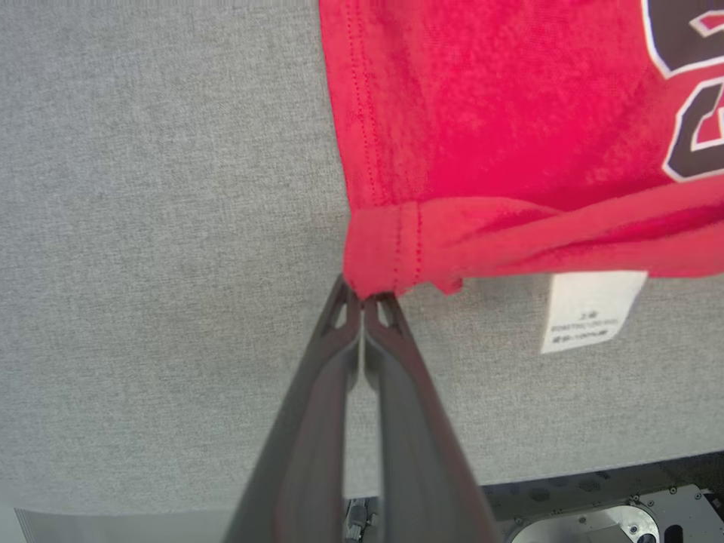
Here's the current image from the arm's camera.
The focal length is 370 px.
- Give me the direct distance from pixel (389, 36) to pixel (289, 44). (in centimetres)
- approx. 4.3 cm
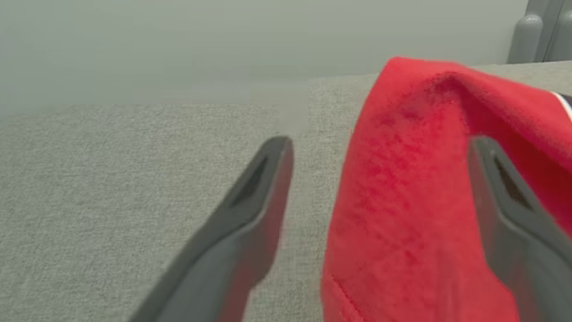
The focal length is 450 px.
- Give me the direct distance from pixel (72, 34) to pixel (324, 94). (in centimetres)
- approx. 44.9 cm
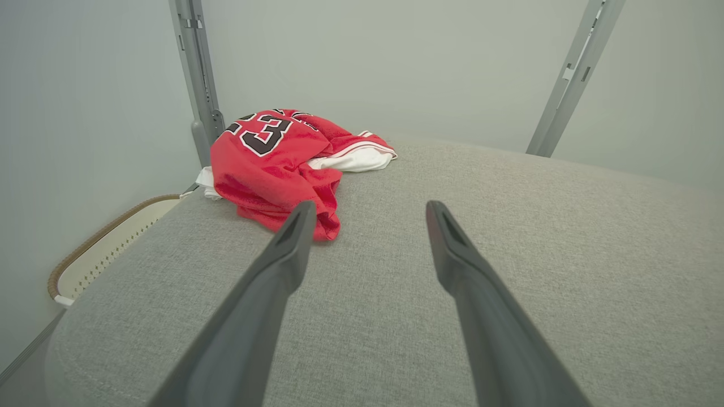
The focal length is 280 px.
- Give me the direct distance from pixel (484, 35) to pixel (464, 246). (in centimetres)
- approx. 76.1 cm
